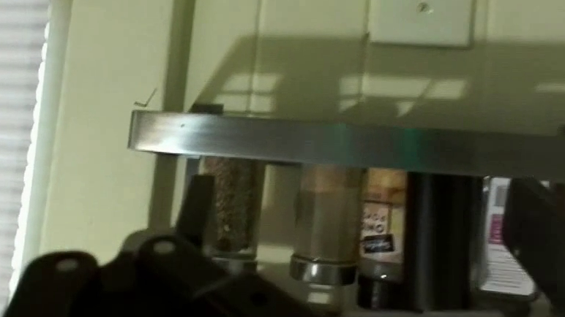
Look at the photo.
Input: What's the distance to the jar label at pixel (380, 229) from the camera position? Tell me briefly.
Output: 34.3 cm, roughly.
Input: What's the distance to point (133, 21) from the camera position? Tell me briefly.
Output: 41.2 cm, roughly.
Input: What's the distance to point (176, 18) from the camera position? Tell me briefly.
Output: 41.0 cm, roughly.
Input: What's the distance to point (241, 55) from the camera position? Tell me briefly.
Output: 41.4 cm, roughly.
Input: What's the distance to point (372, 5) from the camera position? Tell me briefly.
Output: 39.6 cm, roughly.
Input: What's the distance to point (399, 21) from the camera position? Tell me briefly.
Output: 39.1 cm, roughly.
